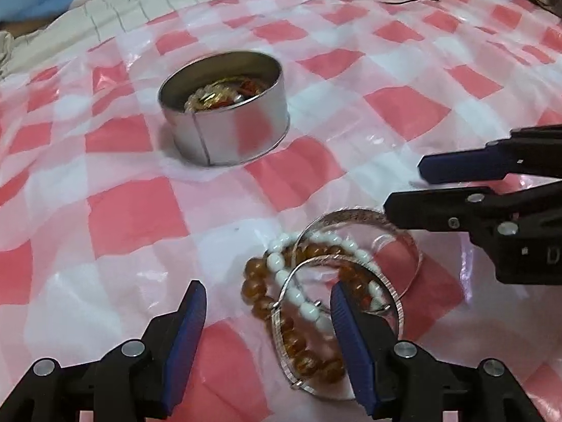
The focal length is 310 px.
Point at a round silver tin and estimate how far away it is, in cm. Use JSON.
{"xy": [225, 112], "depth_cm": 19.7}
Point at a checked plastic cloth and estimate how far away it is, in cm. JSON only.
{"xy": [64, 234], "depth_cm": 15.8}
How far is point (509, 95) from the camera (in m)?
0.227
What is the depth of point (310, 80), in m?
0.277
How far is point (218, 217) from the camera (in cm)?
18.1
